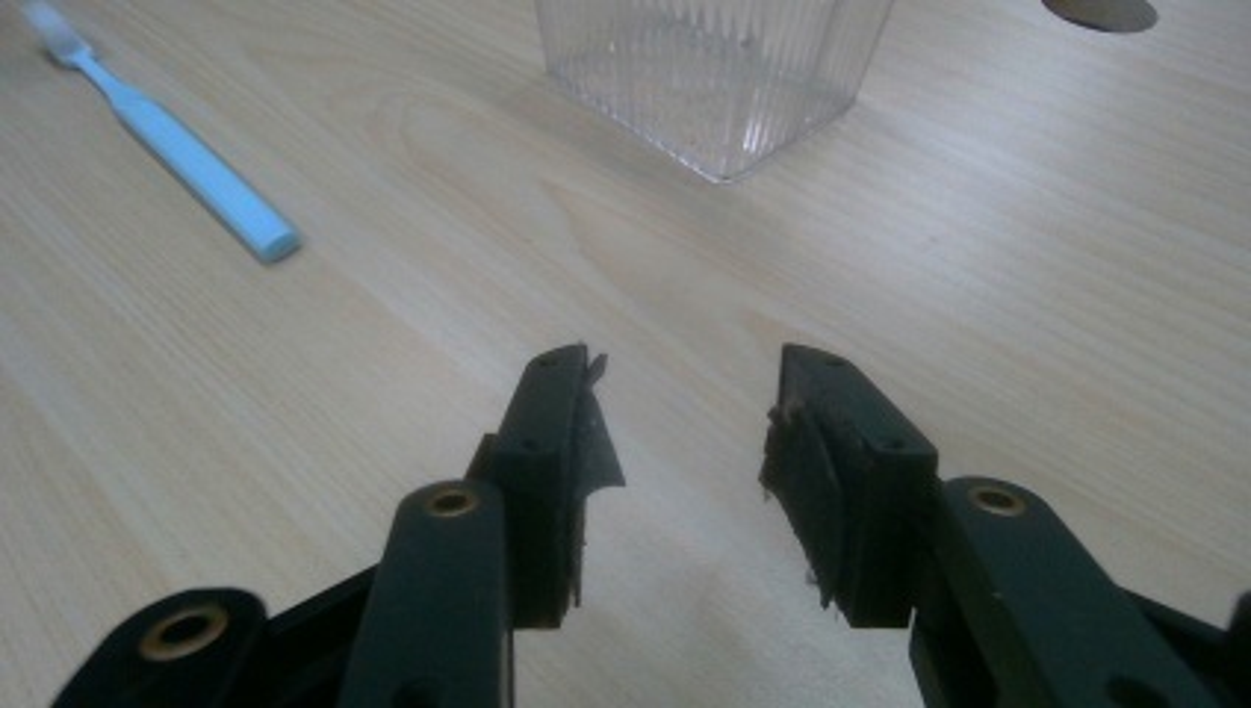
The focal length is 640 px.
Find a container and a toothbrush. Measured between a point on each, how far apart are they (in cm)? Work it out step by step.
Container: at (718, 75), depth ≈ 18.8 cm
Toothbrush: at (249, 216), depth ≈ 20.3 cm
Offset in the image plane ≈ 15.2 cm
Depth offset = 20.3 - 18.8 = 1.5 cm
Distance = √(offset in the image plane² + depth offset²) = √(15.2² + 1.5²) = 15.3 cm
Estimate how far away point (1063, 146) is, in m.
0.23
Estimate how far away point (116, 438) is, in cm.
16.5
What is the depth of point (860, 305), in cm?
18.6
